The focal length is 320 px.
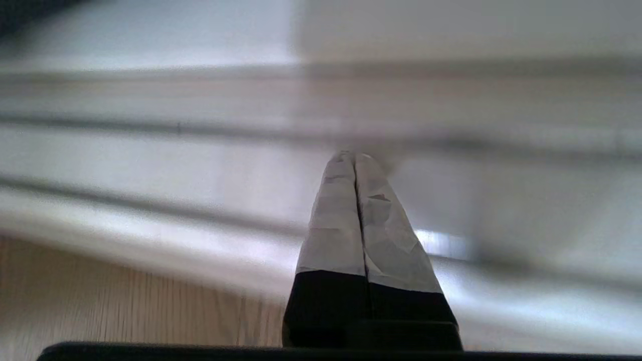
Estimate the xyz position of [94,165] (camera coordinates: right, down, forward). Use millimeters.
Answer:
(-183, -13, 257)

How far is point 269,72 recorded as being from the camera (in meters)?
0.20

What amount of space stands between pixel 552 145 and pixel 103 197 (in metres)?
0.31

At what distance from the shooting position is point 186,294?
0.794 ft

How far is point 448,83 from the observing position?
167 mm

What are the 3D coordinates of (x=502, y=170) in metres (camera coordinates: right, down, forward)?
(0.090, -0.005, 0.161)

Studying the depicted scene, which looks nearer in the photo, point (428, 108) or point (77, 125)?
point (428, 108)

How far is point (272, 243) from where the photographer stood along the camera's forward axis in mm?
212

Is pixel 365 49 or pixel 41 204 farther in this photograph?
pixel 41 204

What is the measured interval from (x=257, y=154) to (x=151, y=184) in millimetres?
94

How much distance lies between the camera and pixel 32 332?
0.30 m

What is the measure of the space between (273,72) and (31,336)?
1.108ft

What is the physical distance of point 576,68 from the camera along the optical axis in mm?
148

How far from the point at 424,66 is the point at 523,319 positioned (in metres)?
0.14

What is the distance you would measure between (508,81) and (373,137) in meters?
0.07

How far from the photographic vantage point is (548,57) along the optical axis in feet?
0.50

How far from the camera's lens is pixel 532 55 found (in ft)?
0.50

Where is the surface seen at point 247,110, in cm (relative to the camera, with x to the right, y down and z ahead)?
(-4.9, -4.6, 20.8)

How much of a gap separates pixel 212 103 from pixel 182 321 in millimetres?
165

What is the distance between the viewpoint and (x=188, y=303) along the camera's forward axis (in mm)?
242

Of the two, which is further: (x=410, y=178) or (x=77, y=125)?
(x=77, y=125)
